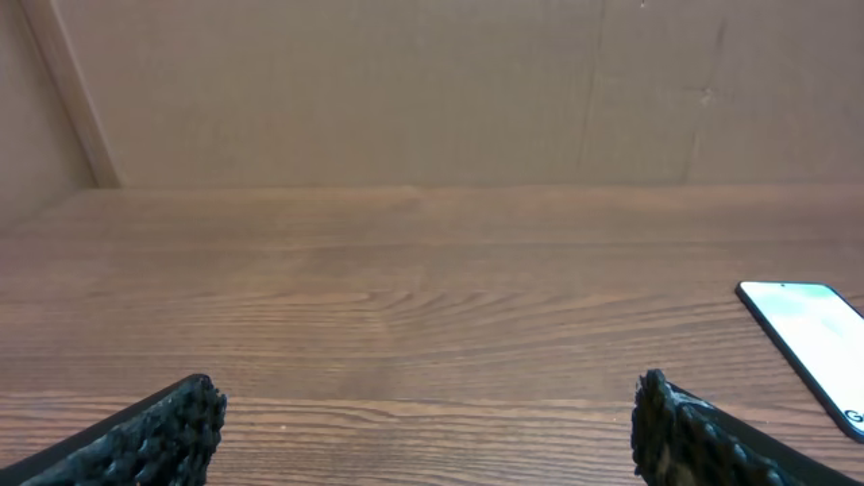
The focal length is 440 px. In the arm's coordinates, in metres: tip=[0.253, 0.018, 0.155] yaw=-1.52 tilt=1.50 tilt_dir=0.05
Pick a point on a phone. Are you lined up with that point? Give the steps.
Phone: pixel (812, 323)
Where the gripper would land if lowered vertically: below the picture
Error right in the picture ≈ 0.296 m
Error up in the picture ≈ 0.199 m
Picture right, in the arm's axes = (cos(yaw), sin(yaw)) = (cos(-1.52), sin(-1.52)) = (0.051, -0.999)
Picture up, in the arm's axes = (-sin(yaw), cos(yaw)) = (0.999, 0.051)
Move = error right × picture right + error up × picture up = 0.296 × (0.051, -0.999) + 0.199 × (0.999, 0.051) = (0.214, -0.286) m
Goal = tip + move = (0.253, 0.018) + (0.214, -0.286) = (0.467, -0.268) m
Length of the move = √(0.214² + (-0.286)²) = 0.357 m
Lined up (within 0.02 m)? 0.357 ≥ 0.02, so no
